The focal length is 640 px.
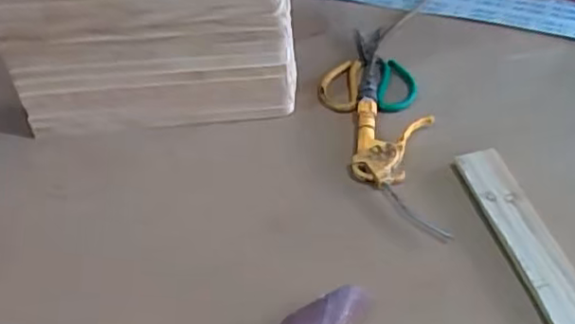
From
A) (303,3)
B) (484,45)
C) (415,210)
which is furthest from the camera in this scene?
(303,3)

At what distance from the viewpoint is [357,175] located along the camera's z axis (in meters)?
0.735

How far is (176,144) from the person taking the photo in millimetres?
821

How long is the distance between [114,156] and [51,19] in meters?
0.168

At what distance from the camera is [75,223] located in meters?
0.744

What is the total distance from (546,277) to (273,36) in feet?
1.323

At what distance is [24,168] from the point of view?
0.777 meters

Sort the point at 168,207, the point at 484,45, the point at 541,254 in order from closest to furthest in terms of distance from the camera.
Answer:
the point at 541,254 < the point at 168,207 < the point at 484,45

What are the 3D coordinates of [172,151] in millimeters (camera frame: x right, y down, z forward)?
(-135, -11, 819)

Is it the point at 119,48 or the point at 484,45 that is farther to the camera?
the point at 484,45

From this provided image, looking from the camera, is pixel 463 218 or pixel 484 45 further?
pixel 484 45

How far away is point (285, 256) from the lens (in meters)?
0.701

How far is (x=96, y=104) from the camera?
0.795m

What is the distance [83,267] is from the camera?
0.708m

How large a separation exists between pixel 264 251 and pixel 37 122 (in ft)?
0.999

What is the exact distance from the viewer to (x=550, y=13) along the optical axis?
3.214ft

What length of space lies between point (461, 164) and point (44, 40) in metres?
0.468

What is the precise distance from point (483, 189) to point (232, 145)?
0.318m

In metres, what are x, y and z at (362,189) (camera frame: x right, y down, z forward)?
(0.087, 0.031, 0.724)

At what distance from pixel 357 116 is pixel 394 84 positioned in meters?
0.101

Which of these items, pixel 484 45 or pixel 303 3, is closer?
pixel 484 45

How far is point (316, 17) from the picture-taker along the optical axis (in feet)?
3.207

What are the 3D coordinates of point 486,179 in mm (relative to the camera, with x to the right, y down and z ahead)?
(227, 19, 702)
